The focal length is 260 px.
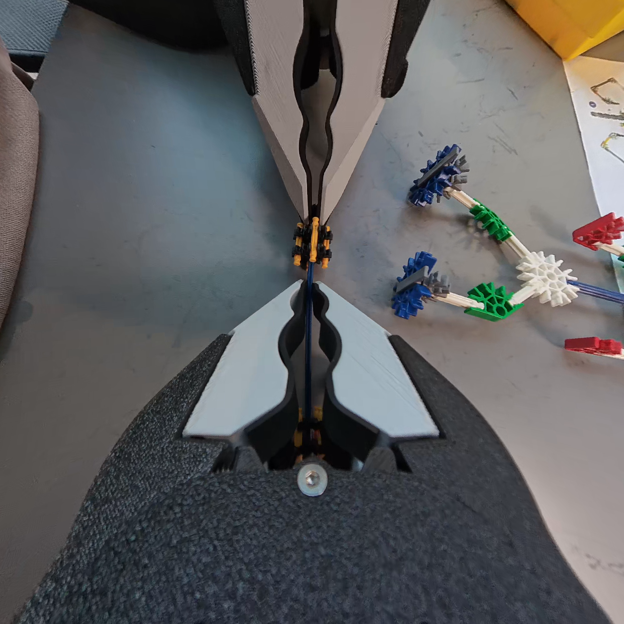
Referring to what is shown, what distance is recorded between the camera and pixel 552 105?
226mm

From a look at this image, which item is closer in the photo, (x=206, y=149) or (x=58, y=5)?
(x=206, y=149)

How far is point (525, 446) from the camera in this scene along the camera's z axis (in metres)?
0.153

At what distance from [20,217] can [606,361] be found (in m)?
0.366

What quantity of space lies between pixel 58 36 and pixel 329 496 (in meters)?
0.311

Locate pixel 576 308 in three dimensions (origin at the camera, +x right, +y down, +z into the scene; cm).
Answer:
(18.3, -0.2, 18.1)

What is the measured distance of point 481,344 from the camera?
16.6 centimetres

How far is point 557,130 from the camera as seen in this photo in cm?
22.0

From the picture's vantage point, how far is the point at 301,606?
0.124ft

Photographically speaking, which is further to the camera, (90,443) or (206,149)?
(206,149)

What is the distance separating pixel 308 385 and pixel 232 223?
10.8cm

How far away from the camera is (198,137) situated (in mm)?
174

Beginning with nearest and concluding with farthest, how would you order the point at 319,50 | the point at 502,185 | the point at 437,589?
1. the point at 437,589
2. the point at 319,50
3. the point at 502,185

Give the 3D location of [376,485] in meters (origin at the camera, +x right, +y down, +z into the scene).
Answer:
(0.013, 0.034, 0.051)

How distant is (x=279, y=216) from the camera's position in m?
0.169

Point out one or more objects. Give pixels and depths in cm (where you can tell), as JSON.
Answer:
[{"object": "thin blue rod", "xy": [309, 337]}, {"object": "yellow box", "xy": [567, 23], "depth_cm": 22.1}]

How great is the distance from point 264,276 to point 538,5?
0.343 meters

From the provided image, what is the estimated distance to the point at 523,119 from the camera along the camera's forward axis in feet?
0.714
